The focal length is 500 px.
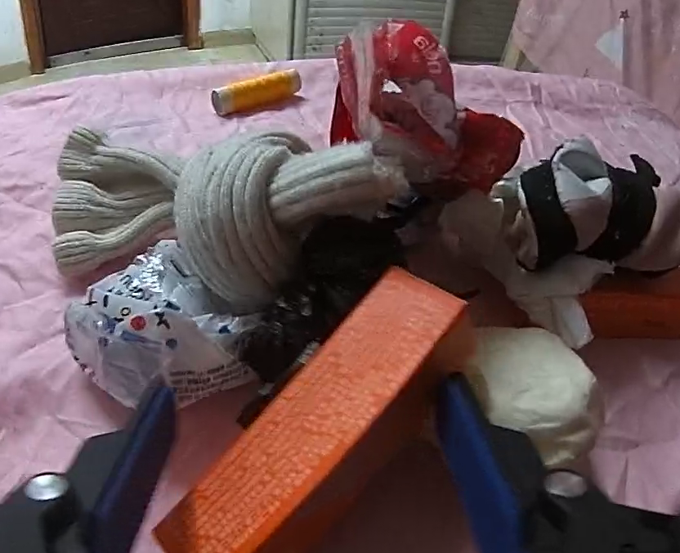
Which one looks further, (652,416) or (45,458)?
(652,416)

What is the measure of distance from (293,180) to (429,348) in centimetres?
6.1

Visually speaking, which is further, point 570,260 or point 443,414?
point 570,260

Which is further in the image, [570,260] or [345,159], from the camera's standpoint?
[570,260]

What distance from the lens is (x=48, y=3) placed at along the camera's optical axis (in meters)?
1.877

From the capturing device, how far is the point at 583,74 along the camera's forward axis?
1399 millimetres

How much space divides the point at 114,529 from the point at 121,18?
8.736 ft

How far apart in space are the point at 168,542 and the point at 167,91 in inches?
10.93

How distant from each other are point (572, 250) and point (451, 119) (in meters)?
0.067

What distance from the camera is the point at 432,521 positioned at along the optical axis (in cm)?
13.0

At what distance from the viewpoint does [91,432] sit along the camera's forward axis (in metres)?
0.135

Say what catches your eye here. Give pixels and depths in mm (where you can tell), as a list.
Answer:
- yellow cylindrical bottle (257,91): 286 mm
- crumpled red-and-clear plastic bag (404,95)
- long orange cardboard box (314,447): 104 mm
- knotted grey ribbed knit cloth (220,205): 142 mm

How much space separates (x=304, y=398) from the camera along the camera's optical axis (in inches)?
4.41

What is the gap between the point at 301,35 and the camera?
189.8cm

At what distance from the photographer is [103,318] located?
127mm

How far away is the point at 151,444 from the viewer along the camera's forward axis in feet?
0.305

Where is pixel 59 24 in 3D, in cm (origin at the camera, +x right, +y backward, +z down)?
(-137.3, -197.5, -125.2)

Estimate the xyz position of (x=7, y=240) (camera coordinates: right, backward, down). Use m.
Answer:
(-0.148, -0.189, -0.016)
